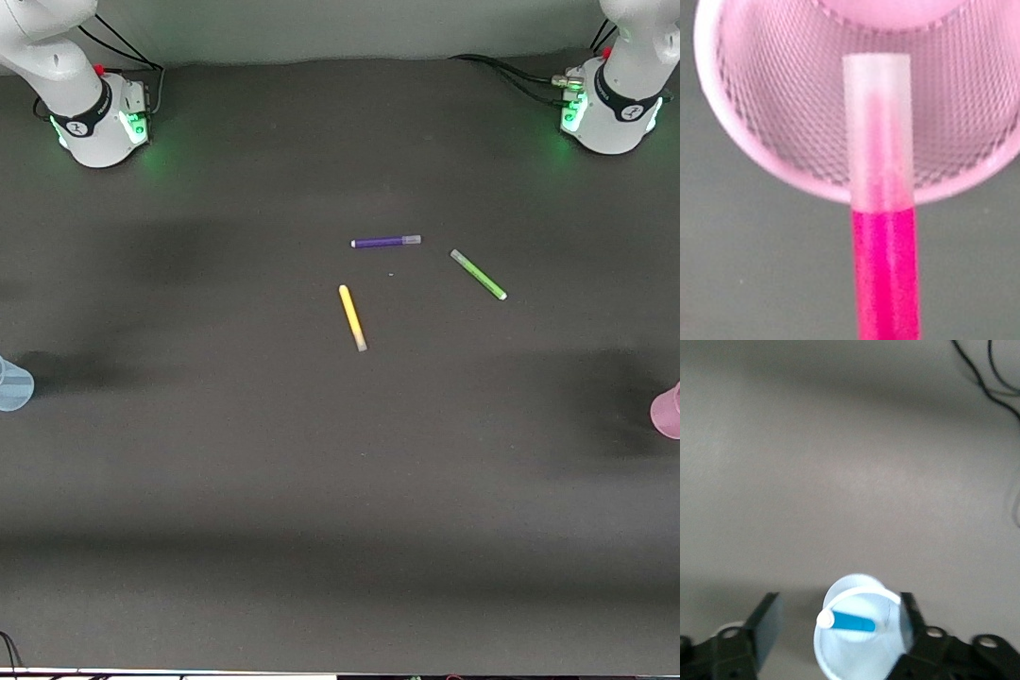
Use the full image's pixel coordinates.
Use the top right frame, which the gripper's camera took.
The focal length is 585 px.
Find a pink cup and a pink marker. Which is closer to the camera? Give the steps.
Pink cup: at (793, 134), depth ≈ 18.0 cm
Pink marker: at (891, 301), depth ≈ 13.5 cm
Depths: 13.5 < 18.0
Closer to the camera: pink marker
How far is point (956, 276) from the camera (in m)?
0.37
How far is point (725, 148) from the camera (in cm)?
28.9
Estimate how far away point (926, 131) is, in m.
0.19
